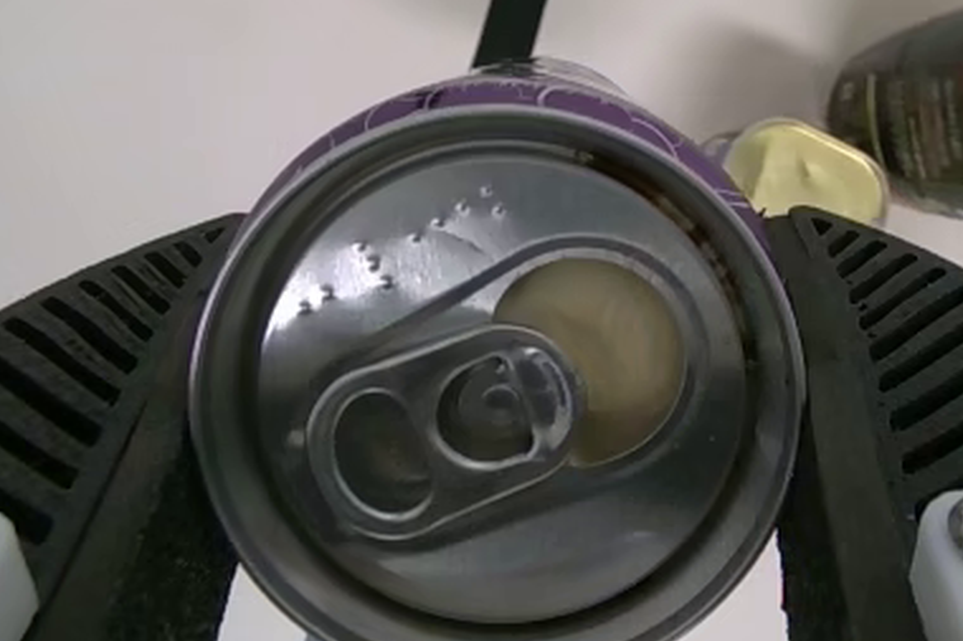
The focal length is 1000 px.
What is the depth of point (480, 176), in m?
0.092
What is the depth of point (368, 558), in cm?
9.1
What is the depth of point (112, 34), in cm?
31.5
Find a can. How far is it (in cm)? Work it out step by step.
Pixel: (500, 386)
Edge pixels: (206, 483), (781, 291)
Apparent span = sqrt((781 - 206)^2 + (483 - 291)^2) = 606 px
Physical span ≈ 5.4 cm
Depth = focal length * physical span / apparent span = 1000 * 5.4 / 606 = 8.9 cm
